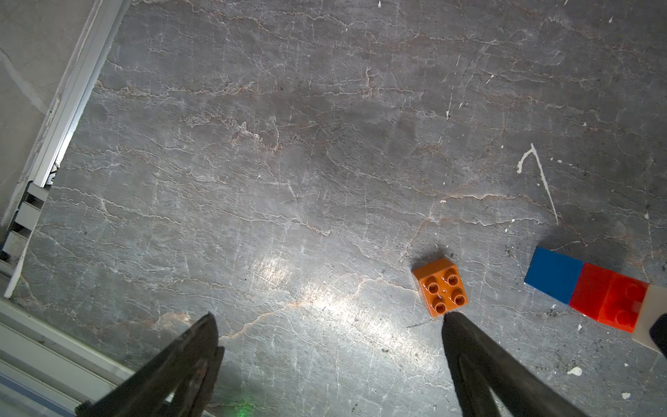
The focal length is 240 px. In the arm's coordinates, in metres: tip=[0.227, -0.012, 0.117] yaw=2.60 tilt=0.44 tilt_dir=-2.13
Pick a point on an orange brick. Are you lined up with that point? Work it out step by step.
Orange brick: pixel (438, 278)
Spot straight below the gripper: (332, 259)
Error right in the picture ≈ 0.083 m
Error up in the picture ≈ -0.011 m
Picture right, in the arm's axes = (cos(yaw), sin(yaw)) = (cos(2.60), sin(2.60)) = (-0.857, 0.516)
Picture up, in the arm's axes = (-sin(yaw), cos(yaw)) = (-0.516, -0.857)
Move = error right × picture right + error up × picture up = 0.083 × (-0.857, 0.516) + (-0.011) × (-0.516, -0.857) = (-0.065, 0.052) m
Goal = tip + move = (0.227, -0.012) + (-0.065, 0.052) = (0.162, 0.040) m
Length of the move = √((-0.065)² + 0.052²) = 0.083 m
Lined up (within 0.02 m)? 0.083 ≥ 0.02, so no
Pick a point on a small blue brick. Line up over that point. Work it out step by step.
Small blue brick: pixel (554, 270)
Spot straight below the gripper: (332, 259)
Error right in the picture ≈ 0.171 m
Error up in the picture ≈ -0.003 m
Picture right, in the arm's axes = (cos(yaw), sin(yaw)) = (cos(2.60), sin(2.60)) = (-0.857, 0.516)
Picture up, in the arm's axes = (-sin(yaw), cos(yaw)) = (-0.516, -0.857)
Move = error right × picture right + error up × picture up = 0.171 × (-0.857, 0.516) + (-0.003) × (-0.516, -0.857) = (-0.145, 0.091) m
Goal = tip + move = (0.227, -0.012) + (-0.145, 0.091) = (0.082, 0.079) m
Length of the move = √((-0.145)² + 0.091²) = 0.171 m
Lined up before moving (within 0.02 m)? 0.171 ≥ 0.02, so no
